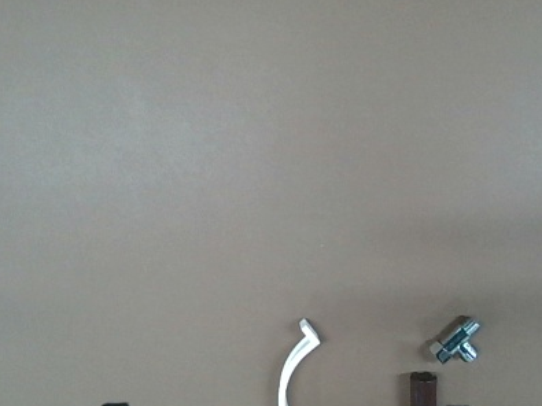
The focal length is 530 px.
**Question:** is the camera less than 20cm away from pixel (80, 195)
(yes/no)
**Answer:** no

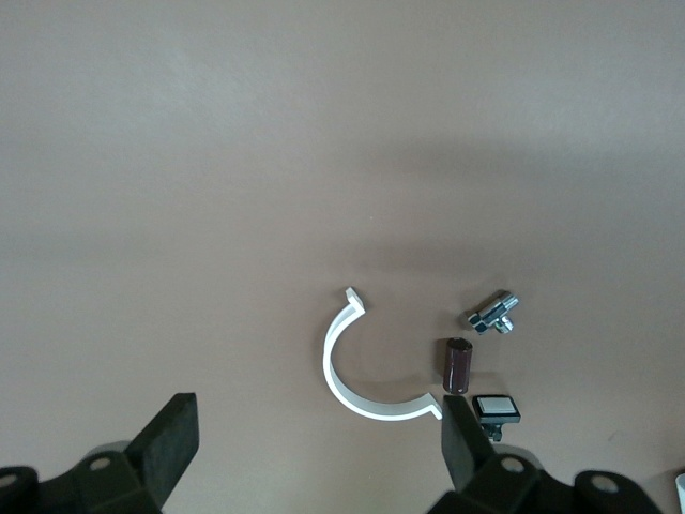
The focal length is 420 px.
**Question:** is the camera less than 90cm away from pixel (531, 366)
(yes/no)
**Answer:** yes

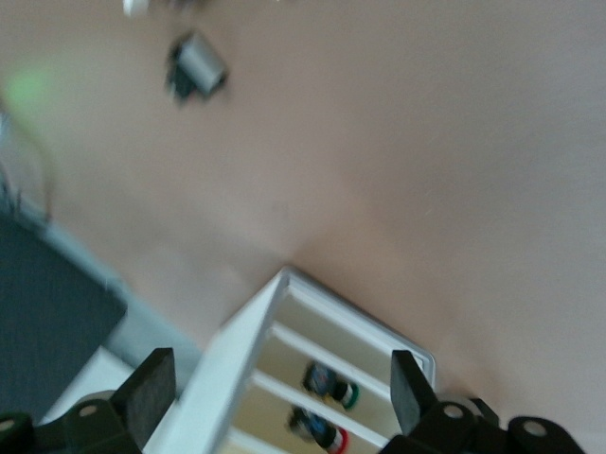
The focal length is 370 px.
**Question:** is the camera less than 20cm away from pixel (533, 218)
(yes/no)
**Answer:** no

